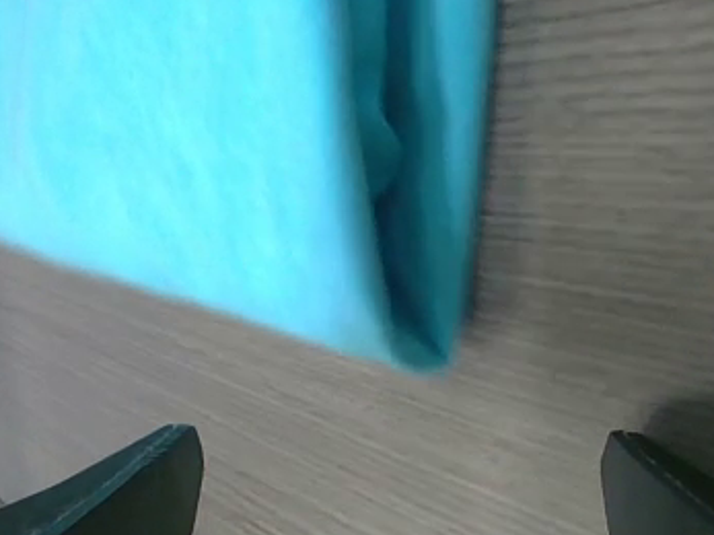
How far away from the viewer does the point at 507,441 sit in centimetres? Answer in a sentence.

From where the picture was taken, the point at 507,441 is about 17.1 cm away.

How far away from the viewer does the point at 542,175 sit in centimetres? Answer in a sentence.

From where the picture was taken, the point at 542,175 is about 15.3 cm away.

How far away from the viewer does the point at 593,332 sit in centimetres? Answer in a sentence.

From where the picture was taken, the point at 593,332 is about 14.9 cm away.

